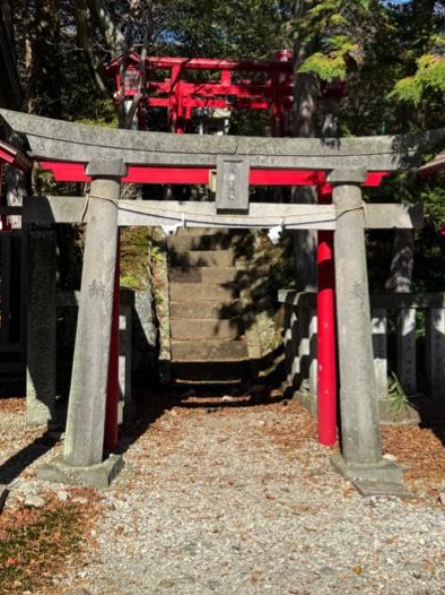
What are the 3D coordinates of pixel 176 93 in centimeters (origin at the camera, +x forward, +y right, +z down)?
(1609, -110, -491)

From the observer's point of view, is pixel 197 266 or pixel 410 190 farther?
pixel 197 266

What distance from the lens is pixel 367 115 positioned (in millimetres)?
12176

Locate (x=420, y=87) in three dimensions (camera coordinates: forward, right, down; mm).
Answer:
(7059, 2095, -2212)

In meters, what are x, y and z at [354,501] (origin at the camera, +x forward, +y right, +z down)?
(6.10, 1.14, 1.75)

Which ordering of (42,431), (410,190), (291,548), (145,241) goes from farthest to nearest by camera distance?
(145,241)
(410,190)
(42,431)
(291,548)

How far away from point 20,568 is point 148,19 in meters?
10.4

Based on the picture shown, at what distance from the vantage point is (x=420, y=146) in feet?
22.3

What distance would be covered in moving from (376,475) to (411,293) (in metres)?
2.60

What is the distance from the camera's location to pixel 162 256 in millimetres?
14413

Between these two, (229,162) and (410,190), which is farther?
(410,190)

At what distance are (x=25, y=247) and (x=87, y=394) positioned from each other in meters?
3.58

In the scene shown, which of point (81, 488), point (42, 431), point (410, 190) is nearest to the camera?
point (81, 488)

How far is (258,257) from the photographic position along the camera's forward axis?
1496 cm

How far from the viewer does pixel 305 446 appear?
7.70 meters

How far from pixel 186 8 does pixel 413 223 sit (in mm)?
9723

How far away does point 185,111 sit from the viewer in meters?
16.3

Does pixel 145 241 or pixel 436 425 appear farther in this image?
pixel 145 241

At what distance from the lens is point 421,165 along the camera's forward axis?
7025 millimetres

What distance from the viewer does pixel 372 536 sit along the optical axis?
5.41 m

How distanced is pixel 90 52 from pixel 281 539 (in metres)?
13.5

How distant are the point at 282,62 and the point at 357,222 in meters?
9.92

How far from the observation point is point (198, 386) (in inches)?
456
